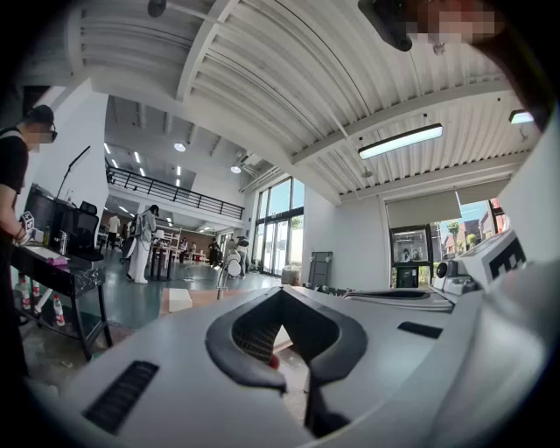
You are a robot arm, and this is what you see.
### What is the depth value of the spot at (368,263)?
approx. 270cm

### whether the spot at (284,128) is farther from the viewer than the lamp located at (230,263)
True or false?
true

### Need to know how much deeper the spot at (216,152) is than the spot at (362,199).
approx. 325cm

